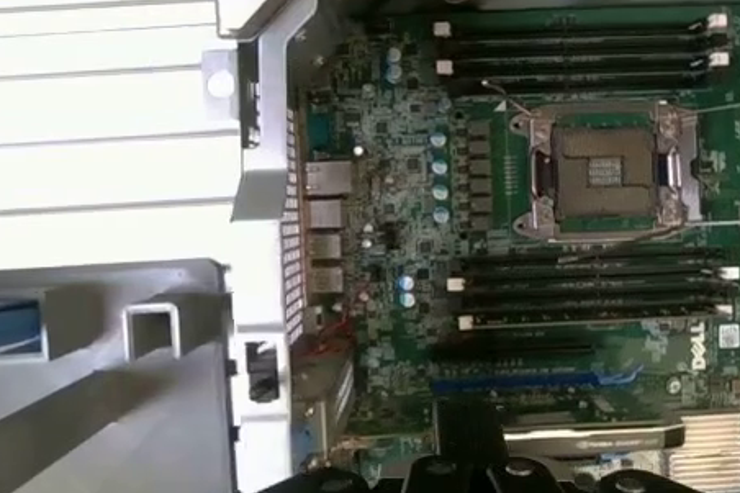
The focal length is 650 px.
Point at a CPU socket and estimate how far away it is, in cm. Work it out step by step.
Pixel: (611, 180)
Endpoints: (531, 174), (688, 169)
Apparent size = sqrt((688 - 531)^2 + (174 - 169)^2) = 157 px
True size: about 8.5 cm
Distance from the camera = focal length * true size / apparent size = 650 * 8.5 / 157 = 35.2 cm
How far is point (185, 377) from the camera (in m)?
0.372
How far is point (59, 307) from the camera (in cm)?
34.6
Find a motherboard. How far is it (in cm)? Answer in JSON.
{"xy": [583, 218], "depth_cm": 35.9}
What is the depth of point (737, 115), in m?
0.359
